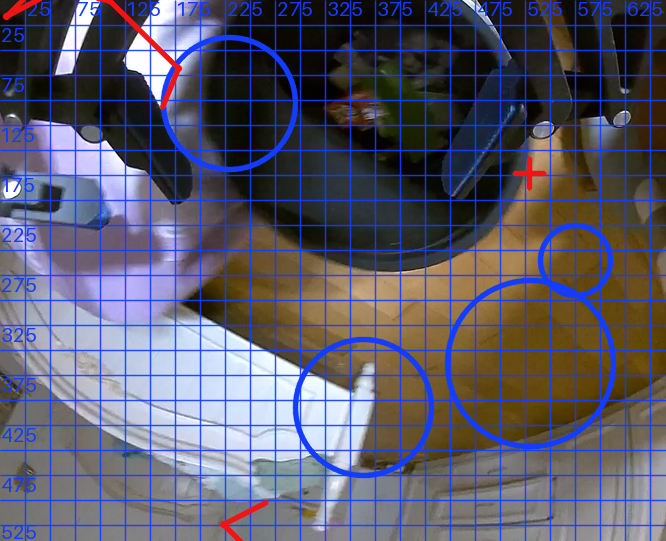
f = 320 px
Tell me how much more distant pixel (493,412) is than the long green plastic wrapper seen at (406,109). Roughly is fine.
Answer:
91 centimetres.
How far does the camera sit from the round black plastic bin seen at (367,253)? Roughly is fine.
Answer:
32 centimetres.
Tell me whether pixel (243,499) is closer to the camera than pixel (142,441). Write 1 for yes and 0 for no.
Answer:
0
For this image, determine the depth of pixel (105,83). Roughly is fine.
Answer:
5 centimetres.
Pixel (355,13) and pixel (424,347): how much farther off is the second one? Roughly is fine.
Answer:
78 centimetres.
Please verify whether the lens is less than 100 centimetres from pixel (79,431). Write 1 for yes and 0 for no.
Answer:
0
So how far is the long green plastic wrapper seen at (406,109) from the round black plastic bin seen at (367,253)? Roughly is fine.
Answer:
23 centimetres.
